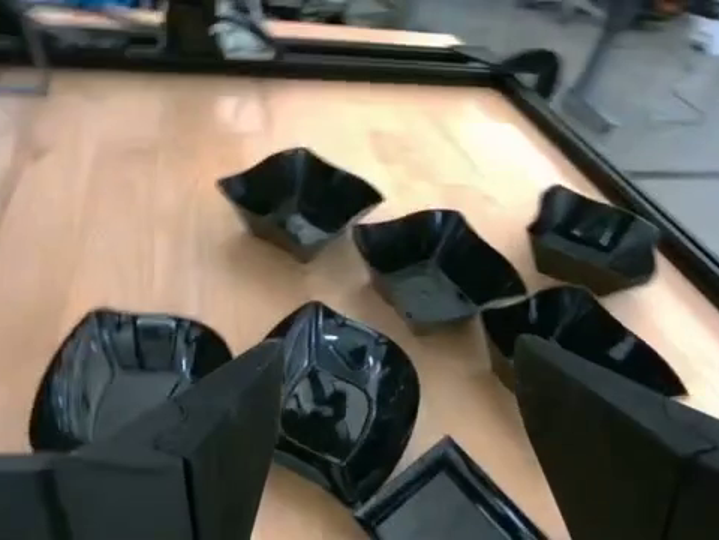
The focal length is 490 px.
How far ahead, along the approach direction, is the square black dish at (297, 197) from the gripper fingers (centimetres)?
26.3cm ahead.
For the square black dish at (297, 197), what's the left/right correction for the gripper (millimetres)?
49mm left or so.
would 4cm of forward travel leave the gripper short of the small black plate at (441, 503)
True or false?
true
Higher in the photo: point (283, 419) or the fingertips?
The fingertips are higher in the photo.
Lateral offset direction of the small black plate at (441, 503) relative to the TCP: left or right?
Right, judging by the image.
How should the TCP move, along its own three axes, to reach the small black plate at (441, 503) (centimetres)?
You'd move 3.1cm right, 11.7cm down and 7.1cm forward.
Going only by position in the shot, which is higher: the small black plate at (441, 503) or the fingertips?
In the shot, the fingertips appear higher than the small black plate at (441, 503).
